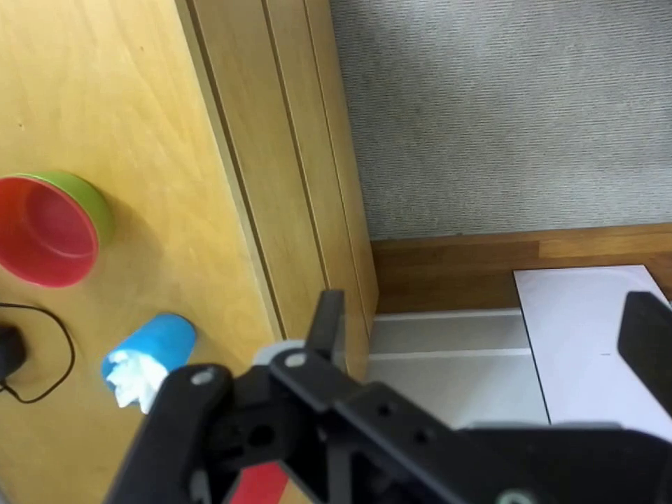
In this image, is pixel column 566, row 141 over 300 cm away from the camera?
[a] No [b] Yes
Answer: [a]
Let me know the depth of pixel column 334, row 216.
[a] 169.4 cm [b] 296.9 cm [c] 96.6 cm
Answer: [c]
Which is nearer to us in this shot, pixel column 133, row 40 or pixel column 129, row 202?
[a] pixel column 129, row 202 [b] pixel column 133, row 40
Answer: [b]
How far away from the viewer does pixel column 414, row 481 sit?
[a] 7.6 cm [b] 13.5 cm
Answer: [a]
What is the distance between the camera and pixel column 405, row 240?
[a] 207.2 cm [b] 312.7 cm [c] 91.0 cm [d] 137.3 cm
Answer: [d]
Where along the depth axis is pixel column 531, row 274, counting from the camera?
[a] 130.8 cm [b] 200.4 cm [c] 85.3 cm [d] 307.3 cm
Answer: [a]
